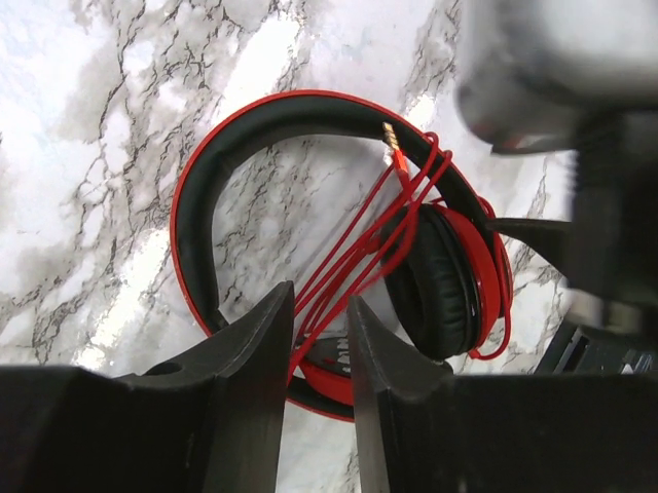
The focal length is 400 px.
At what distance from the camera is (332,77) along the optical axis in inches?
9.82

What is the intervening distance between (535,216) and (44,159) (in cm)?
31.9

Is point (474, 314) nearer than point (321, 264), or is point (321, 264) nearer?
point (474, 314)

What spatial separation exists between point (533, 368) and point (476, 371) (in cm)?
5.2

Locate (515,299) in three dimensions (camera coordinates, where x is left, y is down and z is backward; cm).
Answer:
(-13.9, 3.6, -30.2)

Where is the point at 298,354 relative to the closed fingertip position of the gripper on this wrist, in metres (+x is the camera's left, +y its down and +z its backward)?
(0.010, 0.033, -0.051)

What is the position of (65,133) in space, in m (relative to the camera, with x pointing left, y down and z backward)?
(0.142, -0.063, -0.212)

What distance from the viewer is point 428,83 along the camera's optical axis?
0.268 m

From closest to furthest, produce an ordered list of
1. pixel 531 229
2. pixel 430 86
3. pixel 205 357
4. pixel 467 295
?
pixel 205 357 < pixel 531 229 < pixel 467 295 < pixel 430 86

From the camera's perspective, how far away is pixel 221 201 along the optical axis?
0.779ft

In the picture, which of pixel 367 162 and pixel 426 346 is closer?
pixel 426 346

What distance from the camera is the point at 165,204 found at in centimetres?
22.9

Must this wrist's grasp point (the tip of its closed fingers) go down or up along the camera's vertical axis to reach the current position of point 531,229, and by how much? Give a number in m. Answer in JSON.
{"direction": "up", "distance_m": 0.027}

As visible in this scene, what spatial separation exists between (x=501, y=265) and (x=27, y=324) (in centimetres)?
25.5

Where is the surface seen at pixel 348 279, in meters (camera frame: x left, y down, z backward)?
(-0.010, 0.018, -0.261)

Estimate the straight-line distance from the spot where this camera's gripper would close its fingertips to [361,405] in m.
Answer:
0.062

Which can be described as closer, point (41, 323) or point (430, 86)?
point (41, 323)

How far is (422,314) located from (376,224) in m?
0.059

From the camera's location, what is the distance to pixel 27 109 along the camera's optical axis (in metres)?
0.207

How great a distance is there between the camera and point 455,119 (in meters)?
0.275

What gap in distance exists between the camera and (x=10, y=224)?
0.686 feet

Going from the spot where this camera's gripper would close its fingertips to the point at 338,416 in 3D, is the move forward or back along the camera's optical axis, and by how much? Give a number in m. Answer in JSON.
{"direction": "forward", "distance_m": 0.054}

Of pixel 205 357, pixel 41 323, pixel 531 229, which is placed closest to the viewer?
pixel 205 357

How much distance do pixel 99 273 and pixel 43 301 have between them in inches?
1.23

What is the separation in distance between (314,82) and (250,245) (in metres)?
0.108

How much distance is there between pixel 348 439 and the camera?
274 mm

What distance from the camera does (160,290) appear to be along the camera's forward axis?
232 mm
